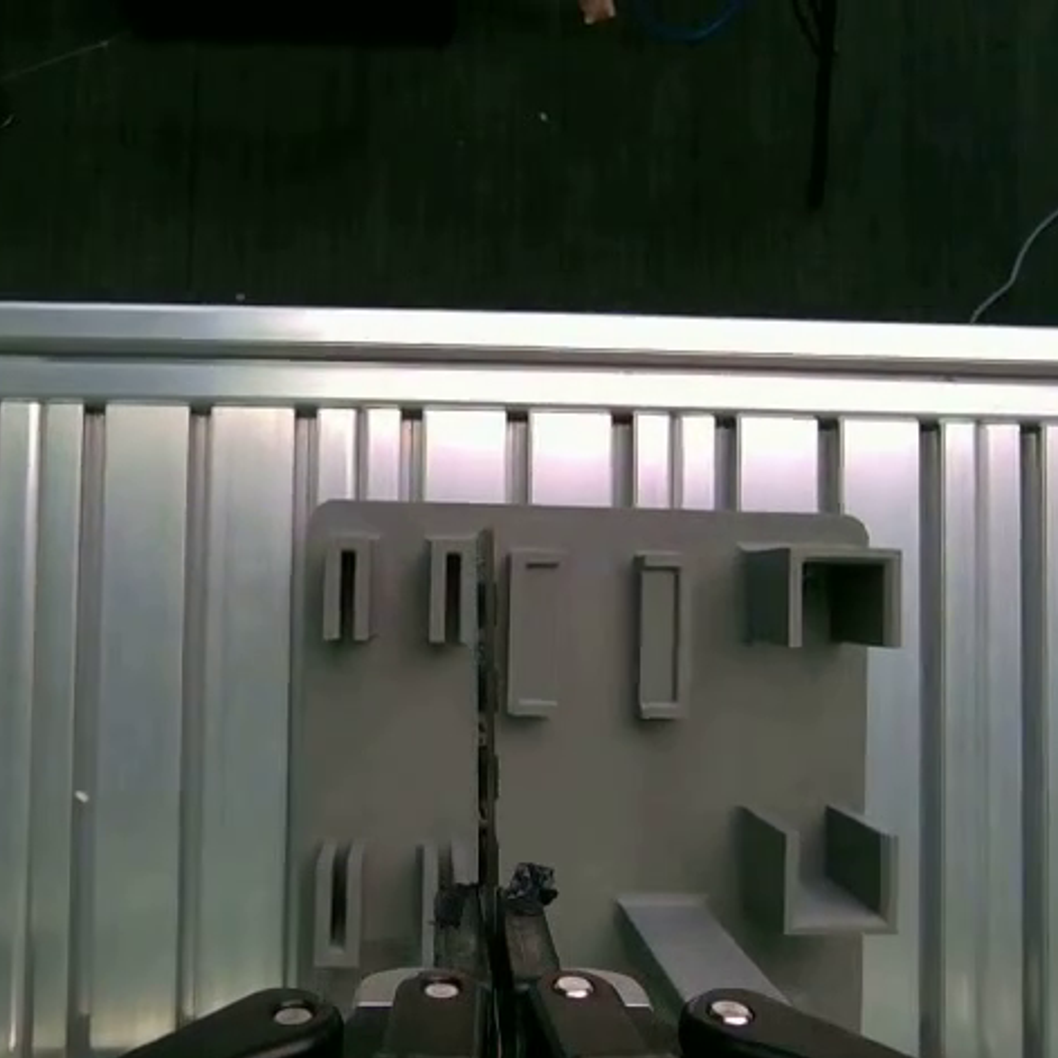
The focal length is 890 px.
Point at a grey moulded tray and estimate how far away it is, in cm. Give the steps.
Pixel: (686, 701)
Endpoints: (292, 754), (862, 769)
Size in the image = sqrt((862 - 292)^2 + (769 - 754)^2) = 570 px
Actual size: about 21.0 cm
Depth = focal length * actual size / size in the image = 890 * 21.0 / 570 = 32.8 cm
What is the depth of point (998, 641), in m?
0.34
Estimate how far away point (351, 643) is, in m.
0.32
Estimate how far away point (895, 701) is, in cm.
33.3
